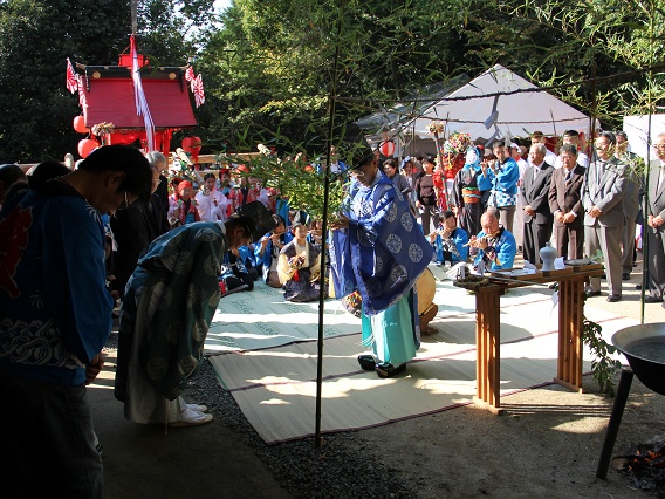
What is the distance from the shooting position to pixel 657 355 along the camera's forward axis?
298 cm

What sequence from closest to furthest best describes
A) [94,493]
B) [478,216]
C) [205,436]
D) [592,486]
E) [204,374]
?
[94,493] → [592,486] → [205,436] → [204,374] → [478,216]

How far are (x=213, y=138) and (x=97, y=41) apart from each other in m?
17.0

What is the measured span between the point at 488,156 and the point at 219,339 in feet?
19.1

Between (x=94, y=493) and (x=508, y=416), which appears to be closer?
(x=94, y=493)

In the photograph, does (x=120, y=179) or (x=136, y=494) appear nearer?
(x=120, y=179)

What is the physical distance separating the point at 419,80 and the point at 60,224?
2418mm

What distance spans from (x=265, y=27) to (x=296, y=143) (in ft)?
1.95

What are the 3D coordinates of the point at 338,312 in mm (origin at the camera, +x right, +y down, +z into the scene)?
(67, 645, 6562)

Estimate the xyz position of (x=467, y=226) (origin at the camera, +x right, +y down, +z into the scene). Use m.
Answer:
(2.08, -0.35, 9.80)

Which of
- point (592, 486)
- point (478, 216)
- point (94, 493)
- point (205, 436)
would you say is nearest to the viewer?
point (94, 493)

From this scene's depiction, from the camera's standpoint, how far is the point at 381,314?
177 inches

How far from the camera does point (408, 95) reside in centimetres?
346

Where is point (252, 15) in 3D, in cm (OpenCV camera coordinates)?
(-40, -115, 315)

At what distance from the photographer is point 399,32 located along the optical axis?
125 inches

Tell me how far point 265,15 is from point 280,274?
4.39 m

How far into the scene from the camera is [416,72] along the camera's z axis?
3.96 metres

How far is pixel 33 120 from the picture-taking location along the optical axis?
1736 cm

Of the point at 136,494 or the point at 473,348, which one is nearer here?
the point at 136,494

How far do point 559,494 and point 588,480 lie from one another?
0.69ft

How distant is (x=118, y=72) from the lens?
11481 millimetres

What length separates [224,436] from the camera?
369cm

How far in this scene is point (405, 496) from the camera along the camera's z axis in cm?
300
